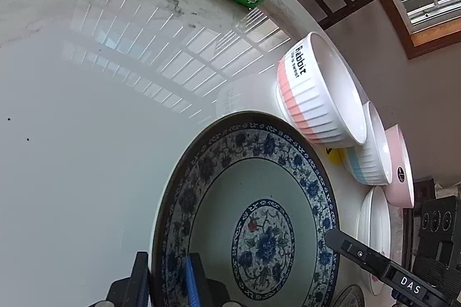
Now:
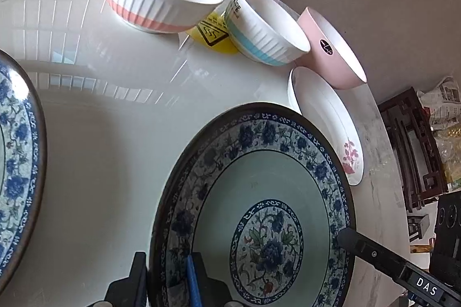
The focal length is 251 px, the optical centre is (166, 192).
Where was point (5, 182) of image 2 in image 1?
hidden
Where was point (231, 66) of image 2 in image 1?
[334, 175]
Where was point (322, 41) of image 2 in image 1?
[399, 169]
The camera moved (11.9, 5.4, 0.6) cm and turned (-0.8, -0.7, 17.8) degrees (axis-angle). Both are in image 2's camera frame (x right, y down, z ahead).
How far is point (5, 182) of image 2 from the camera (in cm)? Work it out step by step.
In image 1: hidden, so can't triangulate
Estimated depth ≈ 11.9 cm
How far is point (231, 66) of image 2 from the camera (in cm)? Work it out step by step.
In image 1: (334, 175)
Lens distortion: too large to triangulate
Estimated depth ≈ 24.5 cm
